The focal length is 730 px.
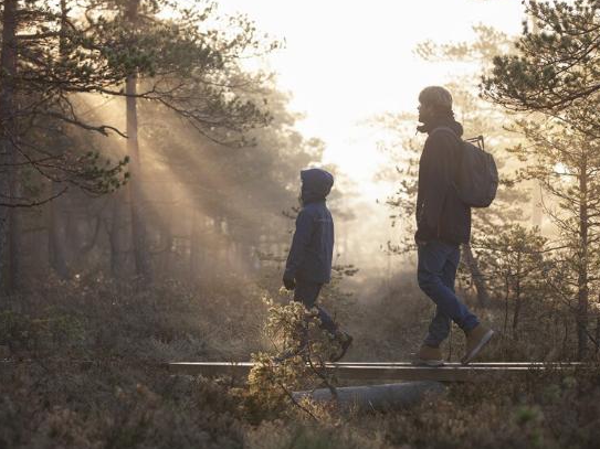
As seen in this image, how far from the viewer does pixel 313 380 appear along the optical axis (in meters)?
8.21

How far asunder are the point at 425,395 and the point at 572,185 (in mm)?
6945

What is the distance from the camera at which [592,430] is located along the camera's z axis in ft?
16.9

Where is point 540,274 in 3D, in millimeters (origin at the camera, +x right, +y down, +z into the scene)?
(3993, 825, 12030)

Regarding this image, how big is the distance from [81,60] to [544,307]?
9357mm

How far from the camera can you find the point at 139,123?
2880 cm

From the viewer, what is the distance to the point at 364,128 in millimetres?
31877

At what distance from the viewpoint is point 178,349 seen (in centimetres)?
1232

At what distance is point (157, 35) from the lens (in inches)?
573

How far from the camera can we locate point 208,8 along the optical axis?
1845 centimetres

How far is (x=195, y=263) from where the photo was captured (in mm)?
45741

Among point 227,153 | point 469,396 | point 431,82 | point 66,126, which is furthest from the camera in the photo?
point 227,153

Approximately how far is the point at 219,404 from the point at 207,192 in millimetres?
30421

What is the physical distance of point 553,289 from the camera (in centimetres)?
1120

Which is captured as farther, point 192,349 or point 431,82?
point 431,82

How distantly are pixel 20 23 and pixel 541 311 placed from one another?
35.7 ft

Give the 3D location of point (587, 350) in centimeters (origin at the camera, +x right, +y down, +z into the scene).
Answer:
(418, 183, 1055)

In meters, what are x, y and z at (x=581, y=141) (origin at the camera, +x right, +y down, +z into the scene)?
(4.68, -1.38, 12.01)

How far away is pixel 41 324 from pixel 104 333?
5.89 ft

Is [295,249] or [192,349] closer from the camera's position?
[295,249]

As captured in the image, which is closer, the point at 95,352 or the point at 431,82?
the point at 95,352

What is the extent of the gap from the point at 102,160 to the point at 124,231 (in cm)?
1630

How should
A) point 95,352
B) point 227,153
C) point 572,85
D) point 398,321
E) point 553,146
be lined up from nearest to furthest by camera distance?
point 572,85
point 95,352
point 553,146
point 398,321
point 227,153
